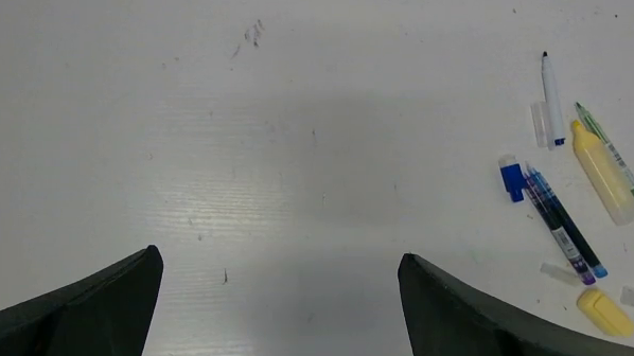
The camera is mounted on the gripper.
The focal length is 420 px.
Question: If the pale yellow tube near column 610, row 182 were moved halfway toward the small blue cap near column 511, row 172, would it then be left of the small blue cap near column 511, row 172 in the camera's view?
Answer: no

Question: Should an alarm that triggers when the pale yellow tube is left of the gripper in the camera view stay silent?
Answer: yes

